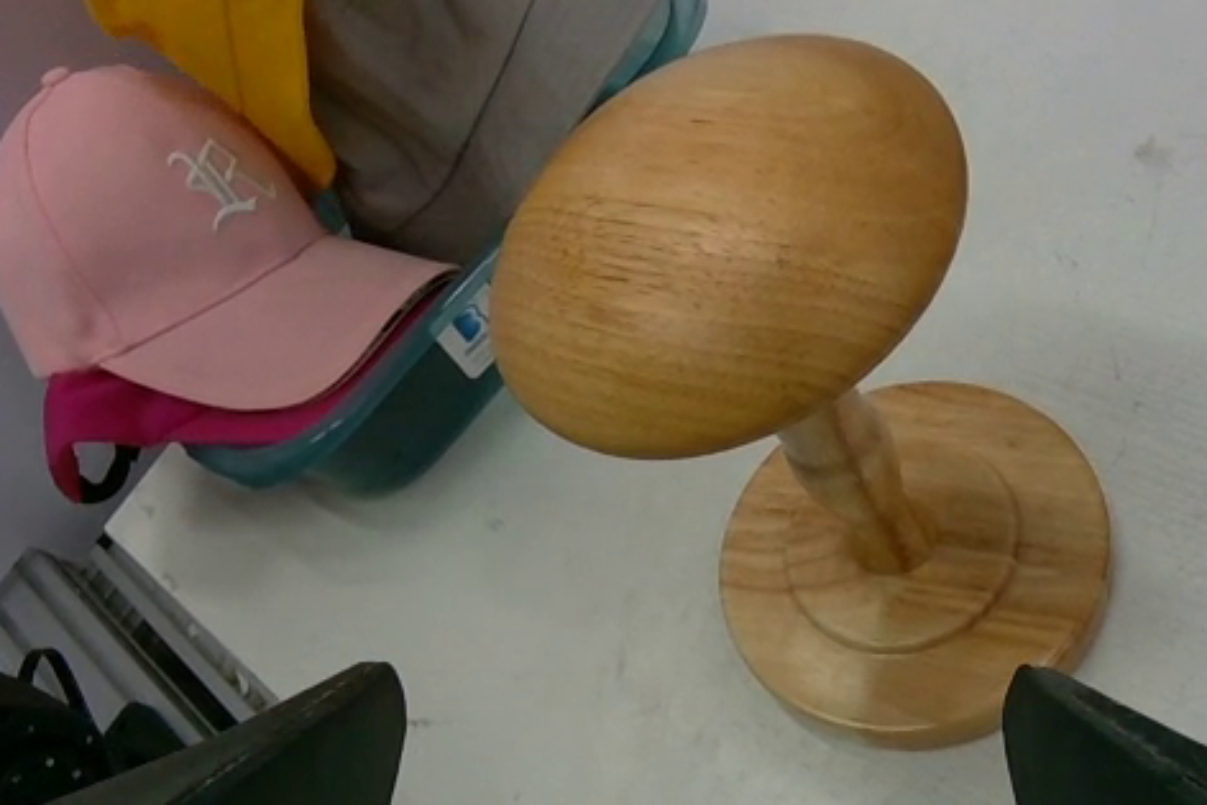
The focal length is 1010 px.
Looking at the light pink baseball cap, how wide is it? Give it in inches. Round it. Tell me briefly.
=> I'd estimate 6 inches.
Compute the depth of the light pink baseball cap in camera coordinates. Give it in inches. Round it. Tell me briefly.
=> 19 inches from the camera.
